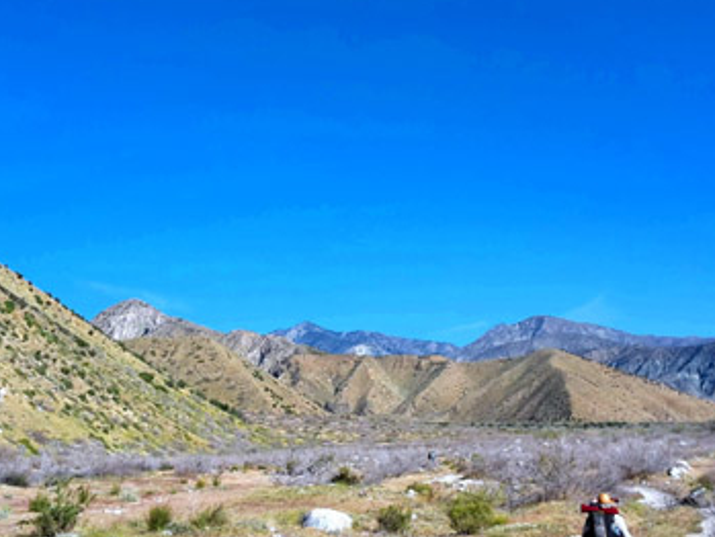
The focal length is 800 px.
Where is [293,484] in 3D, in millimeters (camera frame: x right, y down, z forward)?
(-2877, 9795, 35785)

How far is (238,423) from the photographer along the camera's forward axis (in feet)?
249

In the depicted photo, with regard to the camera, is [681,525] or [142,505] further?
[142,505]

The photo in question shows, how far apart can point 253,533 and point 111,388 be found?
4345 centimetres

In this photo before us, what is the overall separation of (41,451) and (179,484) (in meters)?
12.8

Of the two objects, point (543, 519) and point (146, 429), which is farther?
point (146, 429)

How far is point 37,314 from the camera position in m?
66.6

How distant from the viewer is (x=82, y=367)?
61484 mm

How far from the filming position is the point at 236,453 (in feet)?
190

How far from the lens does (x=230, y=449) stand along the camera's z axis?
6362 cm

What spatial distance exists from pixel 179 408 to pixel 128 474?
91.5 feet

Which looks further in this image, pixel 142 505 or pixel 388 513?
pixel 142 505

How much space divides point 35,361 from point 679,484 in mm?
43631

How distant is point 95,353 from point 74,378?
302 inches

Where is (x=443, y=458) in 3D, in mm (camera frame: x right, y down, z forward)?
(5527, 12254, 51251)

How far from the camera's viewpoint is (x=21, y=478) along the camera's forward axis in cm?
3368

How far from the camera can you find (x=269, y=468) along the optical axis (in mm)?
46213

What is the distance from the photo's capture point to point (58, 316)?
7162 centimetres

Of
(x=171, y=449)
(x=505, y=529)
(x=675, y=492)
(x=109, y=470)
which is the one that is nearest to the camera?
(x=505, y=529)

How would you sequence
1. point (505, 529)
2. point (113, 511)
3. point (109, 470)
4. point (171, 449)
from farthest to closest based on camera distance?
point (171, 449) > point (109, 470) > point (113, 511) > point (505, 529)

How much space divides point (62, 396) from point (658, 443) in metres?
38.1

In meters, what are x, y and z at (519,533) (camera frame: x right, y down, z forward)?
(4.27, 7.04, 21.00)

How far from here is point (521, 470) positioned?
1480 inches
